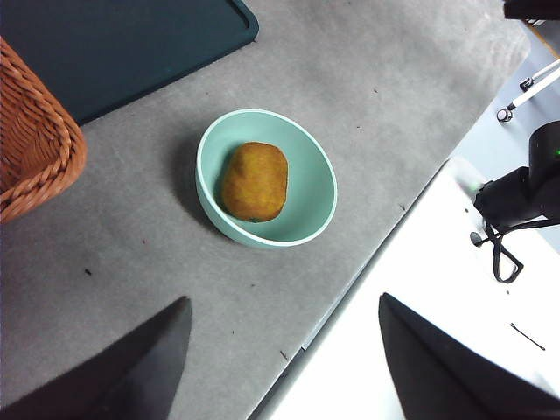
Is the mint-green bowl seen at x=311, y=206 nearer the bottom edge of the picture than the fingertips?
no
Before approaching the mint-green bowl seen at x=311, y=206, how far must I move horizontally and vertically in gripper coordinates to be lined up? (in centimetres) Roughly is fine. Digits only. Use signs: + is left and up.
-2, -5
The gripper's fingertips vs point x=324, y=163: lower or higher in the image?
lower
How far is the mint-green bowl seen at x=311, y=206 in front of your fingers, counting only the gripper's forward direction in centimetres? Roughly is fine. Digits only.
22
